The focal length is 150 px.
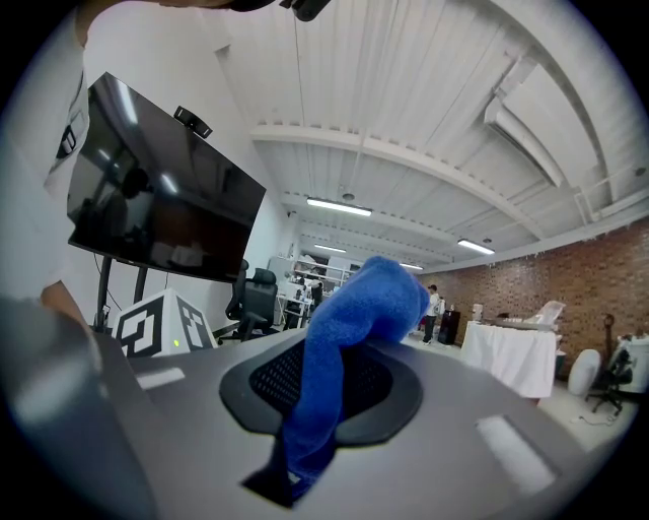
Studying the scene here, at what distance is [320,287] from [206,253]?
3.54 metres

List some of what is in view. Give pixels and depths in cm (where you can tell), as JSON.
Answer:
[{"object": "large dark monitor", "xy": [153, 194]}, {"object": "cloth", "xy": [350, 336], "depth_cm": 7.2}]

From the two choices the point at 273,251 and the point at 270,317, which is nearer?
the point at 270,317

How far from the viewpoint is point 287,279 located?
2.94 m

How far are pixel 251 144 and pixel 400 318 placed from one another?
257.9cm

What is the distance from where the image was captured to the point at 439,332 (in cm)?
367.4

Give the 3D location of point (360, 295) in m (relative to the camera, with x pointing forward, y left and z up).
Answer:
(0.076, -0.018, -0.020)

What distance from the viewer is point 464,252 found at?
3736 mm

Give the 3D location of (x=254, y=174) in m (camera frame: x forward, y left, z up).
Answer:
(2.062, 1.108, 1.241)

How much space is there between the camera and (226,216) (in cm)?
81.1

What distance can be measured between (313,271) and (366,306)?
4643 mm

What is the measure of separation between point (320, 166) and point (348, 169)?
0.45m

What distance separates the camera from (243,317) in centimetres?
146.0

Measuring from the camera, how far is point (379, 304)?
0.07 m

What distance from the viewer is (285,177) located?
2.76 meters

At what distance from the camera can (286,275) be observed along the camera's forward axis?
293.0 centimetres

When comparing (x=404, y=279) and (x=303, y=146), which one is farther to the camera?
(x=303, y=146)

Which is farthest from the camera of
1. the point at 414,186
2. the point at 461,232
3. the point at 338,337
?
the point at 461,232
